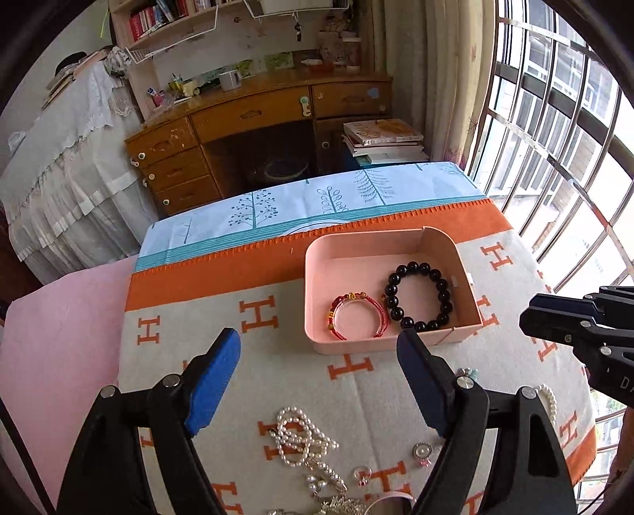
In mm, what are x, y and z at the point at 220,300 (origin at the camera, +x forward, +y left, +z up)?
(297, 122, -41)

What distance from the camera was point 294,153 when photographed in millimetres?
1254

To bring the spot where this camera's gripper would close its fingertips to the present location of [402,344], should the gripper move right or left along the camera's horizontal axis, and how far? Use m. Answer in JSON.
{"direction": "right", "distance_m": 0.041}

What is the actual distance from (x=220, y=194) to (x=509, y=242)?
1154mm

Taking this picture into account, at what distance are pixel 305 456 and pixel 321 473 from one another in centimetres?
2.4

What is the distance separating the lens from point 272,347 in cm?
25.6

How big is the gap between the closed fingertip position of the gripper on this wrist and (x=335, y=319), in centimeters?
13.5

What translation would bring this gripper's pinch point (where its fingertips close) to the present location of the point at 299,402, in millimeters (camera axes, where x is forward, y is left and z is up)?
(89, 16, -101)

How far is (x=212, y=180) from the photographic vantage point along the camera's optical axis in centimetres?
102.3

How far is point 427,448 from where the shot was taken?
0.173 meters

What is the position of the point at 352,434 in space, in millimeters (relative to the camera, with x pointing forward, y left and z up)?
(195, -36, -161)

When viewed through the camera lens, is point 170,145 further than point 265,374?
Yes

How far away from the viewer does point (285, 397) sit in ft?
0.732

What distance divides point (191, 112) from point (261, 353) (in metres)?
0.959

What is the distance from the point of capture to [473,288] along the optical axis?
0.267 metres

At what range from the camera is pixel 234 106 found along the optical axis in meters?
0.758

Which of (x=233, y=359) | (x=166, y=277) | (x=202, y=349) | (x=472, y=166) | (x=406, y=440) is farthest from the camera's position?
(x=472, y=166)

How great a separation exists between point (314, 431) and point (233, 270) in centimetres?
22.7

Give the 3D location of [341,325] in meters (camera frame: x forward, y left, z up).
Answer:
(0.259, -0.028, -0.062)

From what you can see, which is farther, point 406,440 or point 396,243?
point 396,243

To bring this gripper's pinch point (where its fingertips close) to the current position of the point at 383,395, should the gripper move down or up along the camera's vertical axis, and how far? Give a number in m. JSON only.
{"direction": "down", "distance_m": 0.093}

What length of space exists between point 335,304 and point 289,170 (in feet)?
3.544

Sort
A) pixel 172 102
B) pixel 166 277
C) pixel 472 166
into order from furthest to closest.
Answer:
pixel 172 102 → pixel 472 166 → pixel 166 277

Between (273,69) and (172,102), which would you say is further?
(273,69)

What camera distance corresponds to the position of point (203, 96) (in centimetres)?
84.3

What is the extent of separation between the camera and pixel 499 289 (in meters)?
0.259

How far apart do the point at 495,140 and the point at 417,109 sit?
33.2cm
